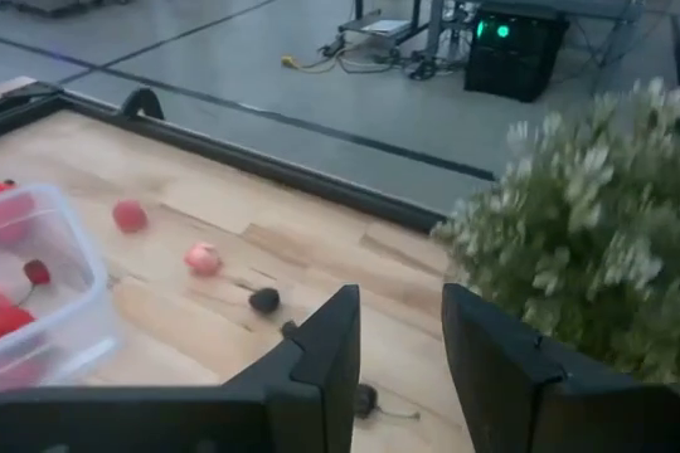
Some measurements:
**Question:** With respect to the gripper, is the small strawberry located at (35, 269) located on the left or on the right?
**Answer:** Left, no doubt.

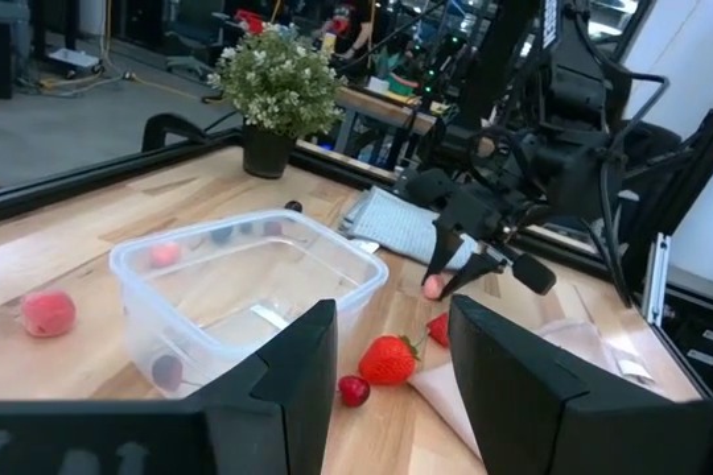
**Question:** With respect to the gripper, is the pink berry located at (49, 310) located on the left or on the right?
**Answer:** Left, no doubt.

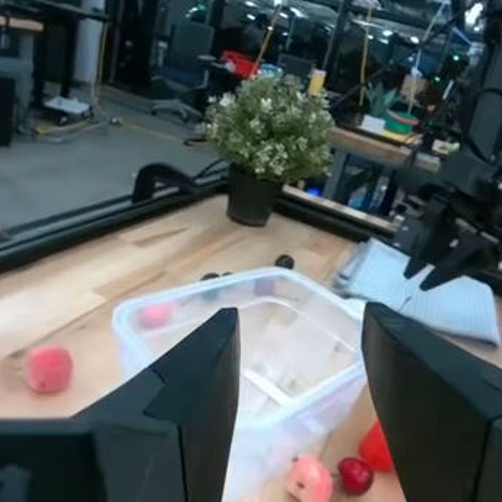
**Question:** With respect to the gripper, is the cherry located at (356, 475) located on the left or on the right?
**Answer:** Right, no doubt.

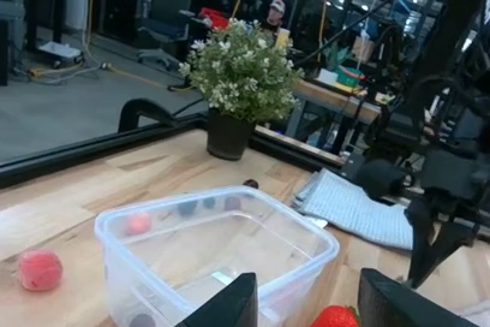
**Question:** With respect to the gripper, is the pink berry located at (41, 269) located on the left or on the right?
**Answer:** Left, no doubt.

